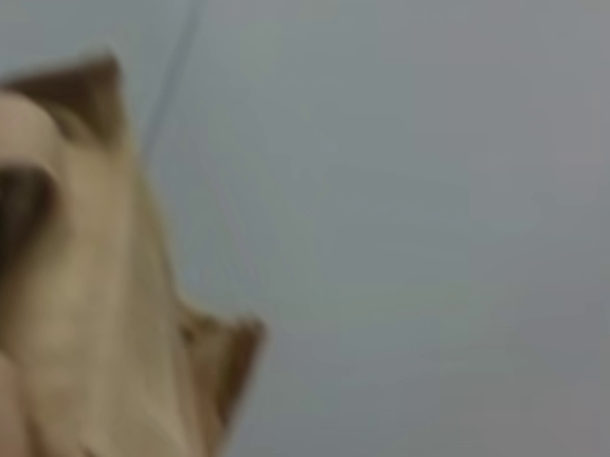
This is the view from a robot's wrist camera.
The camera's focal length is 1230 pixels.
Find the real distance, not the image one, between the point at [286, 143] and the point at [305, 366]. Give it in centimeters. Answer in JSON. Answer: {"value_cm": 14.4}
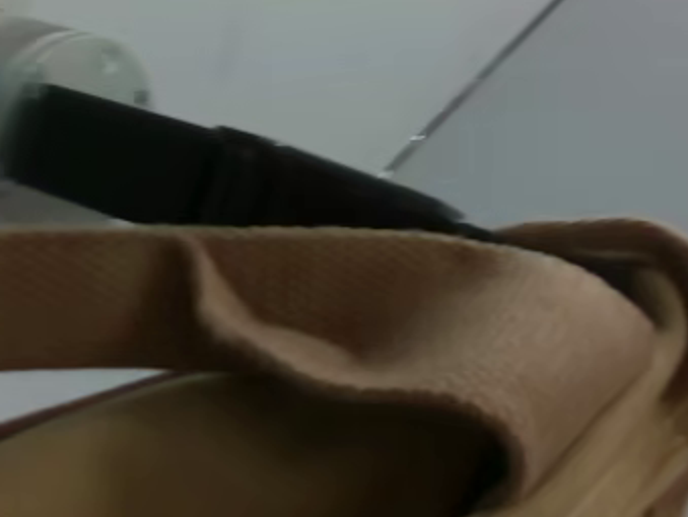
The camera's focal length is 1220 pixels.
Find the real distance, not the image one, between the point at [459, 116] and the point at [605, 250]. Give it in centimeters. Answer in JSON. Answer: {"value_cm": 71.9}
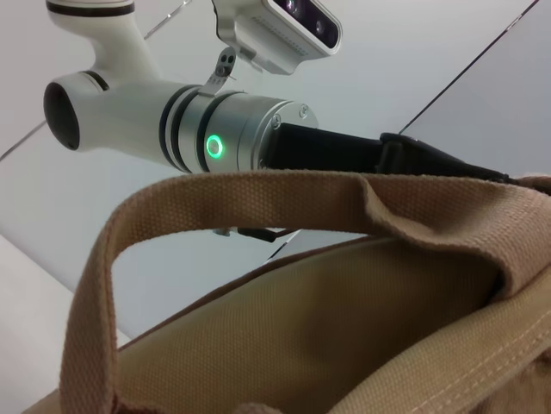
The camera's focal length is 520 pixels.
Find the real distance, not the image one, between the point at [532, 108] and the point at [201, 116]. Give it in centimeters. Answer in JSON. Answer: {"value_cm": 66.2}
